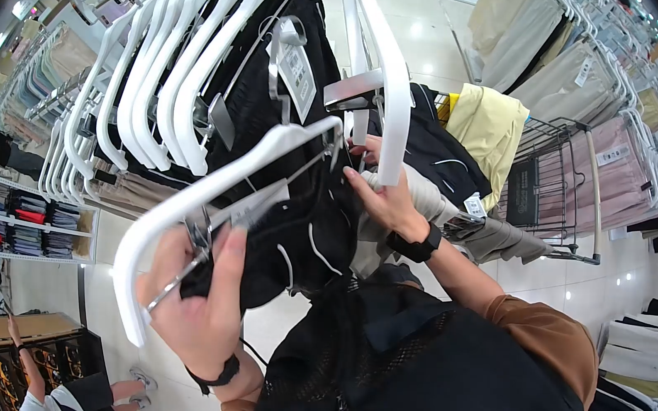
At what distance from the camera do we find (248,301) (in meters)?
0.20

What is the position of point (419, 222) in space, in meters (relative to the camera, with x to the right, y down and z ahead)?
(0.127, 0.023, 0.344)

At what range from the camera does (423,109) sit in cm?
77.5

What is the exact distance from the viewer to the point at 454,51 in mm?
1880

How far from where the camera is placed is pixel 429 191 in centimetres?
63.4

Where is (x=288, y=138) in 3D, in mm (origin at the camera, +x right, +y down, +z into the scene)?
(-35, -58, 212)

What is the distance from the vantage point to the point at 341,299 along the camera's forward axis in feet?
1.31

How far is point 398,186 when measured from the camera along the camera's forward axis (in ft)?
1.07

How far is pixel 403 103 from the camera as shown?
107mm

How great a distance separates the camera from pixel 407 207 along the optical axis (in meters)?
0.34

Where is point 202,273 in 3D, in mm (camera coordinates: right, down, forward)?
(-79, 41, 140)

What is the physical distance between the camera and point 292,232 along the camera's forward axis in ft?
0.82
